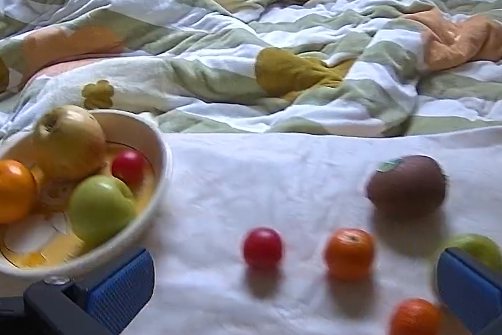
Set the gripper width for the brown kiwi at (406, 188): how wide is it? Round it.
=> 6 centimeters.
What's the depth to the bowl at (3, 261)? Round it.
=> 31 centimeters.
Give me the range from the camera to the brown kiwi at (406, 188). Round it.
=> 34 centimeters.
